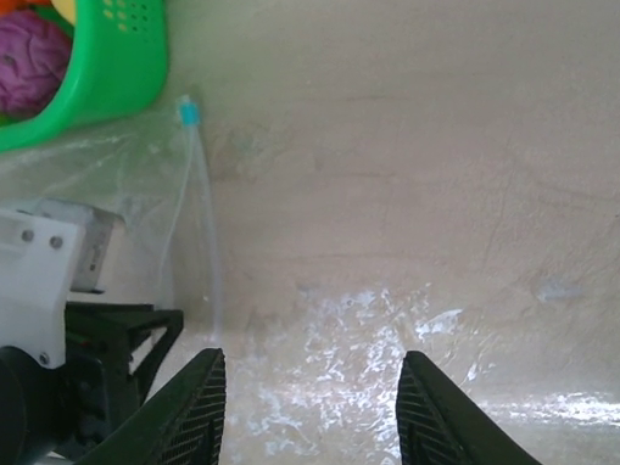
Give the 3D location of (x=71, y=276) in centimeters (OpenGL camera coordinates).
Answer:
(-10.6, -2.0, -21.3)

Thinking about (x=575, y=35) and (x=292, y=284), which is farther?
(x=292, y=284)

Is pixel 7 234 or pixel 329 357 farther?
pixel 329 357

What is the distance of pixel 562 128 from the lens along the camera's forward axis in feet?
0.759

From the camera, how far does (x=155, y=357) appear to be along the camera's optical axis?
0.272 m

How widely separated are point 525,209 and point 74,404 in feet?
0.793

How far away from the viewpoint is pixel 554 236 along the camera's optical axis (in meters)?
0.237

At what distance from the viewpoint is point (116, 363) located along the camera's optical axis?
0.761 ft

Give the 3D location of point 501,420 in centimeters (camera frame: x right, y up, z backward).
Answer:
(10.0, -9.9, -25.4)

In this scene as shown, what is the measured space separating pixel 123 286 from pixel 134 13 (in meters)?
0.197

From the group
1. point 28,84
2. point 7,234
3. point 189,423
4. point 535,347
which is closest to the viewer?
point 189,423

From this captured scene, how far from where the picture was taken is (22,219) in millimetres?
210

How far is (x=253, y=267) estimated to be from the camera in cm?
31.5

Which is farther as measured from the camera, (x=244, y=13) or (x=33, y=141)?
(x=244, y=13)

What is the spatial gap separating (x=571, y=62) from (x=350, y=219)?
139 millimetres

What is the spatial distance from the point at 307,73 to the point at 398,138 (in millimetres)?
71

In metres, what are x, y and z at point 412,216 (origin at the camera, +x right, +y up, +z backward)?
(0.057, 0.009, -0.267)

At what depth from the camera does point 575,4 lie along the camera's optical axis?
225mm

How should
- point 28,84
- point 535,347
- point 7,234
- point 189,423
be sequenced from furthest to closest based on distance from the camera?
1. point 28,84
2. point 535,347
3. point 7,234
4. point 189,423

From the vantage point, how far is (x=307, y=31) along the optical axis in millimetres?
287

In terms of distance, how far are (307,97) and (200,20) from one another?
0.333 feet

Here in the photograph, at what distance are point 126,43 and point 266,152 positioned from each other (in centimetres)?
10.4

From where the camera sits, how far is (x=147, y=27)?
0.298m
